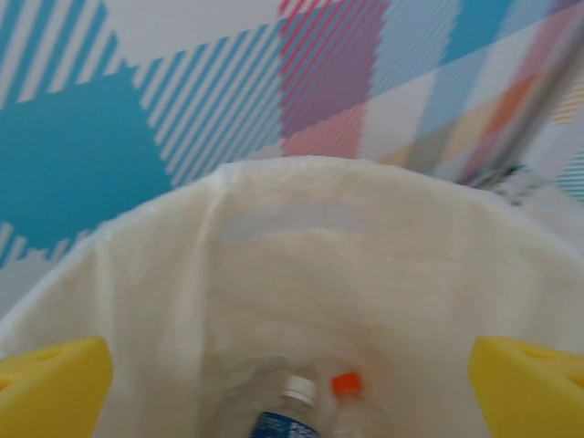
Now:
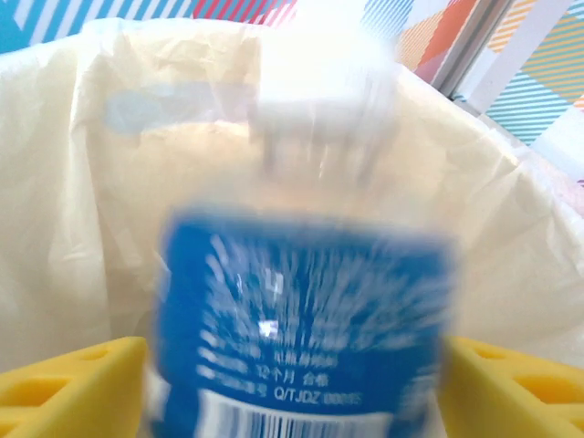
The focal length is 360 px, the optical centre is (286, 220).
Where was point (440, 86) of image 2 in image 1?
[502, 156]
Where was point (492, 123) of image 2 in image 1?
[561, 194]
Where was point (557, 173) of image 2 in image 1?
out of view
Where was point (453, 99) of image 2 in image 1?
[514, 168]
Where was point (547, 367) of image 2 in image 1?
on the gripper
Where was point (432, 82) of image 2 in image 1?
[493, 153]
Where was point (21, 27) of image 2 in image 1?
[159, 145]
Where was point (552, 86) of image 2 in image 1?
out of view
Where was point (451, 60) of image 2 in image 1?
[513, 133]
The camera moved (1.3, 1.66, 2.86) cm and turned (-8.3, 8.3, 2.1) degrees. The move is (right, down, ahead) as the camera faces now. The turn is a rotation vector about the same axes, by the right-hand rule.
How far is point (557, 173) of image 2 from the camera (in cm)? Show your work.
Match in image 1: out of view, so can't triangulate
Depth ~ 54.0 cm
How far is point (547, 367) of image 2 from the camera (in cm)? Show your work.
Match in image 1: it moves with the camera, so can't triangulate
Depth ~ 7.2 cm
